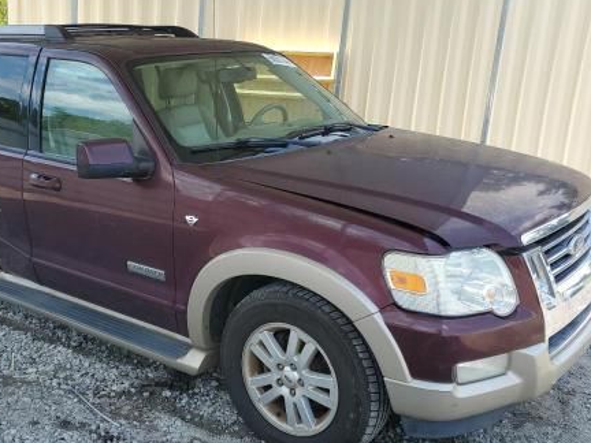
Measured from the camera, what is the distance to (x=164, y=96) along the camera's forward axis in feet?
12.0

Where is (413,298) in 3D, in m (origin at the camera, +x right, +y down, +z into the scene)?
(0.46, 0.30, 2.77)

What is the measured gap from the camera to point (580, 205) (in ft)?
11.2

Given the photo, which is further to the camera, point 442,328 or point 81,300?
point 81,300

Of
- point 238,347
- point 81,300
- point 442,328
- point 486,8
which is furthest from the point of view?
point 486,8

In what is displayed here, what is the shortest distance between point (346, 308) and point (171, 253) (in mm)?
1009

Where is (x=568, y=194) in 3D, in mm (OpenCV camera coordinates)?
(1291, -126, 3439)

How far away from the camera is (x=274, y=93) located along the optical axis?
14.2ft

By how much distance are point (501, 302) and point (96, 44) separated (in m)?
2.59

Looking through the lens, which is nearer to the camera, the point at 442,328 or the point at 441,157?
the point at 442,328

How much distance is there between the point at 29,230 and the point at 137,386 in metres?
1.14

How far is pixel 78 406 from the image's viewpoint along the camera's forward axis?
3.60 metres

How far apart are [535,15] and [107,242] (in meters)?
5.67

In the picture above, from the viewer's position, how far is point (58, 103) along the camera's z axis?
3.91m

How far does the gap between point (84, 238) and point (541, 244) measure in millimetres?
2310

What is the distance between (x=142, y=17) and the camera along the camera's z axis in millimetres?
8948

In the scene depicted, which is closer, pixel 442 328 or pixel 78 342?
pixel 442 328

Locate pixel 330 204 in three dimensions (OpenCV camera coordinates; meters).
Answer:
(0.15, -0.07, 2.98)

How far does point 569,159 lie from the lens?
773 cm

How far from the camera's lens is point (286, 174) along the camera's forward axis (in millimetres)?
3245

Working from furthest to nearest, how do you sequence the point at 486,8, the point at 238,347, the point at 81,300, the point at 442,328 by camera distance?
the point at 486,8, the point at 81,300, the point at 238,347, the point at 442,328

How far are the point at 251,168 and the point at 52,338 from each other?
1980 millimetres

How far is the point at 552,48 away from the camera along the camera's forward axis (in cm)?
755
